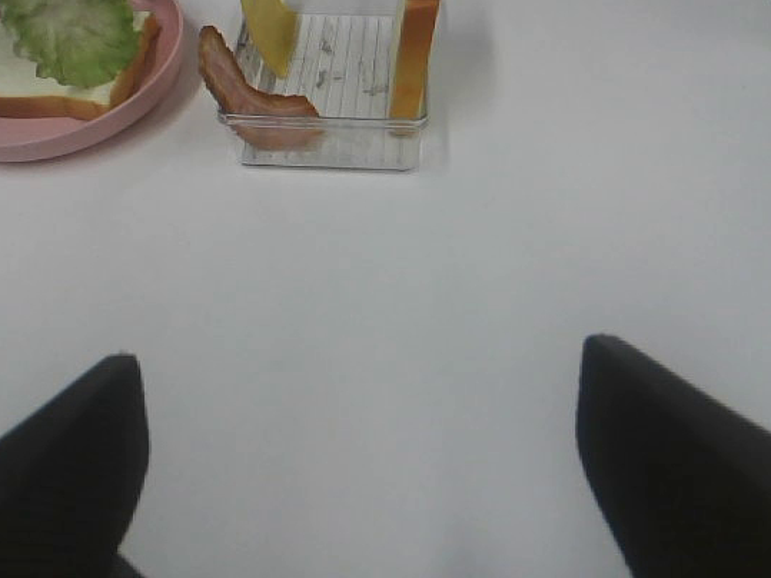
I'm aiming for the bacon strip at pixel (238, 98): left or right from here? Left.
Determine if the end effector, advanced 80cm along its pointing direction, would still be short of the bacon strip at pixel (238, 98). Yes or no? No
